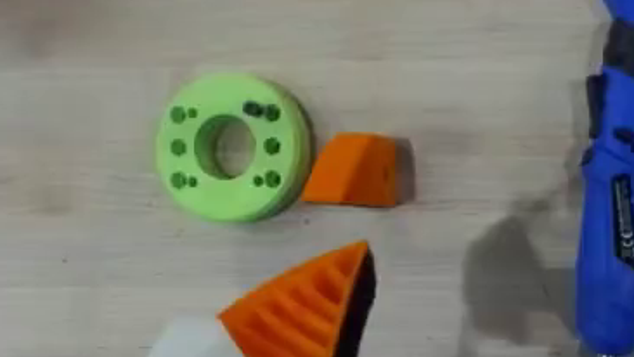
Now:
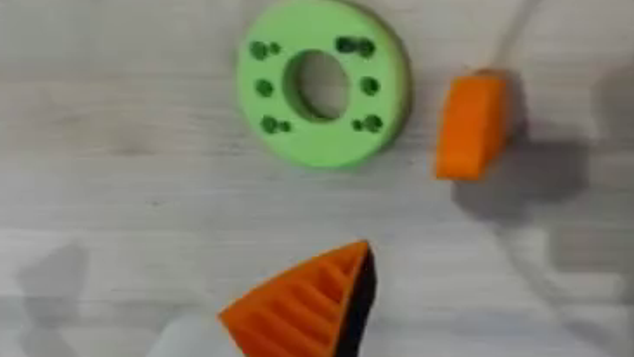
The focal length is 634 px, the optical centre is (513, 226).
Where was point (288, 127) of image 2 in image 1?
[195, 182]
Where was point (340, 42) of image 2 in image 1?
[248, 106]
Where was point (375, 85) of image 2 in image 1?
[277, 146]
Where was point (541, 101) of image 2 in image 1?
[428, 167]
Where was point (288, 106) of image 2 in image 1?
[197, 163]
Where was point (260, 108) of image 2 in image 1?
[172, 165]
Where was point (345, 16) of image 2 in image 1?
[257, 86]
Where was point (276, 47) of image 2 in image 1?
[193, 112]
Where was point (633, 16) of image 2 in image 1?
[507, 94]
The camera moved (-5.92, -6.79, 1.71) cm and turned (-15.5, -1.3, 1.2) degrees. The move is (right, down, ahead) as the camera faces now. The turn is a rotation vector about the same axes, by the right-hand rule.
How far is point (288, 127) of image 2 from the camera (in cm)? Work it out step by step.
Same point in image 1: (195, 182)
Lens distortion: small
With the camera's turn undone = (195, 182) rotated by (15.5, 1.3, -1.2) degrees = (193, 11)
Disparity in y = 11 − 127 = -116 px
Pixels from centre = 11 − 226 = -215 px
Depth = (focal length × move down − pixels from centre × move ahead) / disparity = (634 × (-6.79) − (-215) × 1.71) / (-116) = (-4304.86 − (-367.65)) / (-116) = -3937.21 / (-116) = 33.9 cm
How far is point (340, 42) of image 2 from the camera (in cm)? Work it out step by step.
Same point in image 1: (248, 106)
Lens distortion: small
With the camera's turn undone = (248, 106) rotated by (15.5, 1.3, -1.2) degrees = (237, -78)
Disparity in y = -78 − 42 = -120 px
Pixels from centre = -78 − 226 = -304 px
Depth = (focal length × move down − pixels from centre × move ahead) / disparity = (634 × (-6.79) − (-304) × 1.71) / (-120) = (-4304.86 − (-519.84)) / (-120) = -3785.02 / (-120) = 31.5 cm
